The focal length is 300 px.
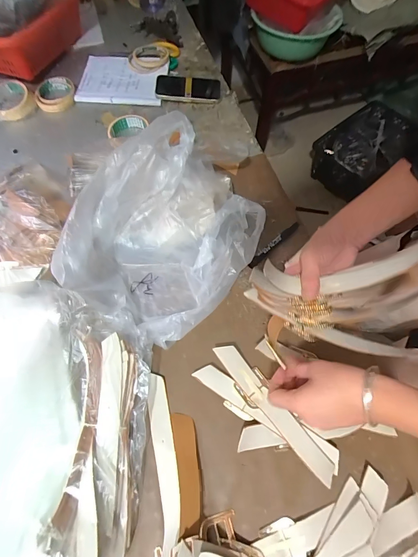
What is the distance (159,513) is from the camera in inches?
15.48

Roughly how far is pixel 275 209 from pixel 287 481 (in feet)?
1.51

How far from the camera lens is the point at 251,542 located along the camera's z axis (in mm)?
381

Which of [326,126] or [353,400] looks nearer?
[353,400]

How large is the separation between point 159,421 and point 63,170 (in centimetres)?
56.6

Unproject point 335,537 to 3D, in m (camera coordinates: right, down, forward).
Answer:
(0.159, 0.325, 0.376)

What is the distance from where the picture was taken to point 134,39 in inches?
32.95

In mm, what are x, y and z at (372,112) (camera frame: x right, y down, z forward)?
(815, -830, 1491)

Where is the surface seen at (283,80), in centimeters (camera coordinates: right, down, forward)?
(31.8, -84.9, 128.0)

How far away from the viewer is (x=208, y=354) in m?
0.48

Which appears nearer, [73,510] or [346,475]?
[73,510]

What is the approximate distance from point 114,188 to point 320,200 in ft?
3.90

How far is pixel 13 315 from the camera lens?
0.45m

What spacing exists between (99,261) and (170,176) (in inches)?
7.32

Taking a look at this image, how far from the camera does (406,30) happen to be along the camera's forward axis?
3.856ft

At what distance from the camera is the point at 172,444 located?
421 millimetres

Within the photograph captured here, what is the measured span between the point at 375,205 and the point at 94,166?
46.7 cm

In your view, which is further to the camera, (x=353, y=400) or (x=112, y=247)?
(x=112, y=247)

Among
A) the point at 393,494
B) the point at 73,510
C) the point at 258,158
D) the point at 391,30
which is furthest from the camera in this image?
the point at 391,30

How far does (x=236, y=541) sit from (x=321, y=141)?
153.2 centimetres

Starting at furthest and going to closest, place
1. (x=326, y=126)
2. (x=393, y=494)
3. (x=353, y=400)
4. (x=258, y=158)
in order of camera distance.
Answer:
(x=326, y=126) → (x=258, y=158) → (x=393, y=494) → (x=353, y=400)

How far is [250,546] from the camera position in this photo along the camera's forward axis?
378 millimetres

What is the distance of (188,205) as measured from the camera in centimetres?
51.7
